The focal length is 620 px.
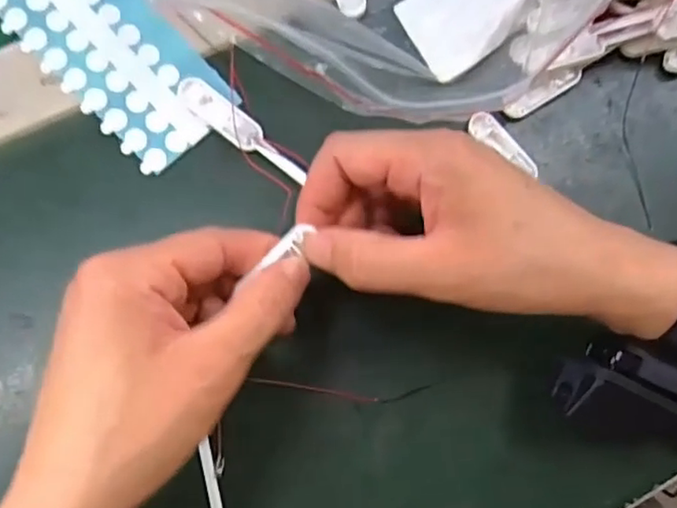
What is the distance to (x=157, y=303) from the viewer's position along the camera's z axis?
0.739ft

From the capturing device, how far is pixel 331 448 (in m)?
0.295

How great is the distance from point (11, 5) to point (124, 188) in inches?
3.99

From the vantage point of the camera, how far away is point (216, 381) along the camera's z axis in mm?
221

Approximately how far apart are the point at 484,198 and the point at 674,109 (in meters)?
0.177

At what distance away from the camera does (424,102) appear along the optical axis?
0.296m

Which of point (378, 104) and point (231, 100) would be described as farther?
point (231, 100)

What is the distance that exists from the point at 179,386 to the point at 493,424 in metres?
0.163

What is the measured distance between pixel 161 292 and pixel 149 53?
0.153 metres

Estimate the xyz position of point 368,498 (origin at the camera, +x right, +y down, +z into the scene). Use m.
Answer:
(0.015, 0.120, 0.288)

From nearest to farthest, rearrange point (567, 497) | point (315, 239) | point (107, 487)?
point (107, 487) < point (315, 239) < point (567, 497)

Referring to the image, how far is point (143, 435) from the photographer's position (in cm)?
20.7

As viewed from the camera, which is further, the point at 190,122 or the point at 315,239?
the point at 190,122

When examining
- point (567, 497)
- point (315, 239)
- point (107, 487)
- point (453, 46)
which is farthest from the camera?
point (453, 46)

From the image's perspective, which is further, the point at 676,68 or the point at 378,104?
the point at 676,68

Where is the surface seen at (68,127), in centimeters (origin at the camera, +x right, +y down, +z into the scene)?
(-12.5, -5.7, 32.4)

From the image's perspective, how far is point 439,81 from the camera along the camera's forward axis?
1.037ft

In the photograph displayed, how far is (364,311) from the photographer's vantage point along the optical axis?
1.022ft

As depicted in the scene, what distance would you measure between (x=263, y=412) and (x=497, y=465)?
120 millimetres

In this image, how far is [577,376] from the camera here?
0.255 meters

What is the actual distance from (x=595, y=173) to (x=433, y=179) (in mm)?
136

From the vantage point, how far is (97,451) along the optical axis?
202mm

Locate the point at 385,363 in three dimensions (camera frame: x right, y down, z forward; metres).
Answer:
(0.025, 0.056, 0.307)
